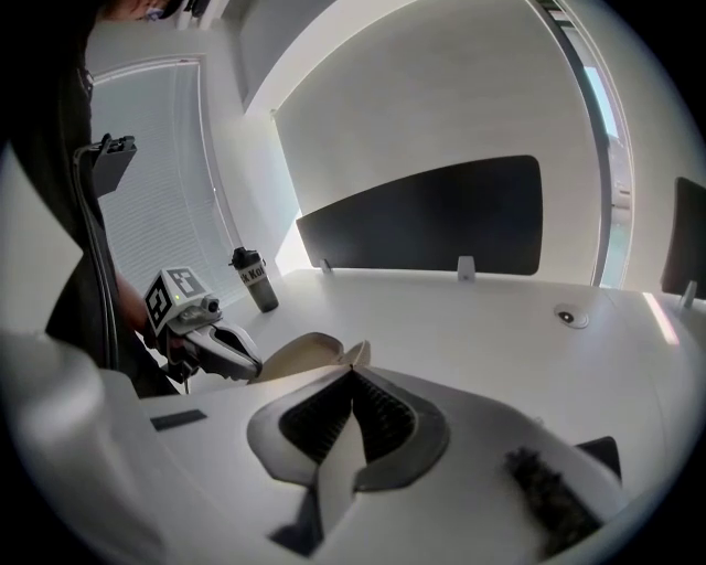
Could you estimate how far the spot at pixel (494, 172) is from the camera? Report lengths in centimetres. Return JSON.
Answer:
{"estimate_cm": 21.9}
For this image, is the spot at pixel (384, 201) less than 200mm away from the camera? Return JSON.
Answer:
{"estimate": false}
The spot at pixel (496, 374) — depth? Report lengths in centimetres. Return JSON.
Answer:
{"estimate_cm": 14.7}
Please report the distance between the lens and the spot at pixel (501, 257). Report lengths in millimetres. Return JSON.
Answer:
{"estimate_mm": 277}
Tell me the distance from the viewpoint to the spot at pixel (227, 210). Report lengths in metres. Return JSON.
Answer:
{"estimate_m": 0.671}
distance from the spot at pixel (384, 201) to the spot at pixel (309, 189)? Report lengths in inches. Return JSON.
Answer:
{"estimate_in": 22.3}
